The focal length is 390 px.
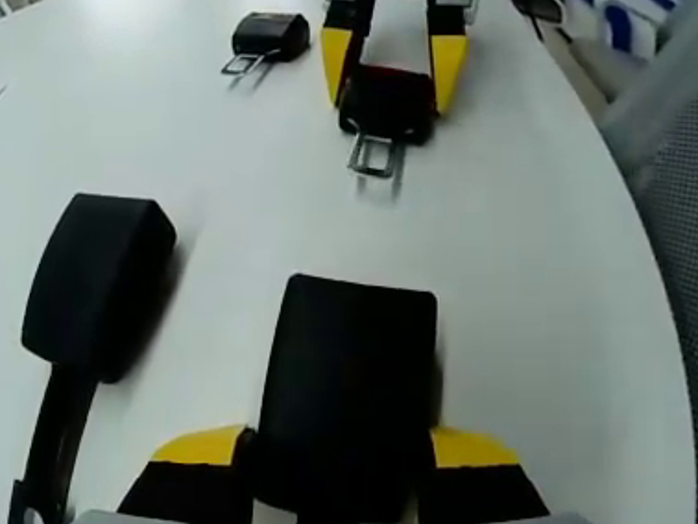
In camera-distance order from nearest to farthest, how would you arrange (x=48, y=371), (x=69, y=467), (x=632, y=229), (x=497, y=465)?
(x=497, y=465) → (x=69, y=467) → (x=48, y=371) → (x=632, y=229)

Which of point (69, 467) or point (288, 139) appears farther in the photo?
point (288, 139)

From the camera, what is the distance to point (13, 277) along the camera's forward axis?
15.1 centimetres

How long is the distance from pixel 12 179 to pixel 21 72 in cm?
22.9

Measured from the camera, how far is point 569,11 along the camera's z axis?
4.105 ft

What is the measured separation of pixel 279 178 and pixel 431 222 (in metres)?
0.078

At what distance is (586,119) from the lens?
0.236 meters

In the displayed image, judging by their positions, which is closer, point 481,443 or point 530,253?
point 481,443

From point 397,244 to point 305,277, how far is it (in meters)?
0.058

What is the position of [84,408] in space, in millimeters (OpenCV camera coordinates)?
(-105, 61, 122)

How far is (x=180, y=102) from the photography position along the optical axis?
229 millimetres

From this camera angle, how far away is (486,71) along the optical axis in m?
0.261

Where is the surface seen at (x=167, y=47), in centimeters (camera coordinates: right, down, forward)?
(-15.9, -18.9, 27.9)

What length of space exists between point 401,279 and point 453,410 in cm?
5.8

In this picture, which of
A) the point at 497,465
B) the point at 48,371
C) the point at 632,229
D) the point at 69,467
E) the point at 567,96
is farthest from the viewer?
the point at 567,96

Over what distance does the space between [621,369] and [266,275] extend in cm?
16.2

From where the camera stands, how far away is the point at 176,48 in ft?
0.904

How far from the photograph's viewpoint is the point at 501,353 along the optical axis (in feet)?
0.471

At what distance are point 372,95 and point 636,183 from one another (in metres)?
0.201

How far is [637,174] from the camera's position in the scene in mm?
222

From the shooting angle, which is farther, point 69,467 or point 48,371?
point 48,371

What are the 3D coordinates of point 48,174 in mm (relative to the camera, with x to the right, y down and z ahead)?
(-192, -54, 192)

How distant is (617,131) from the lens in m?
0.231
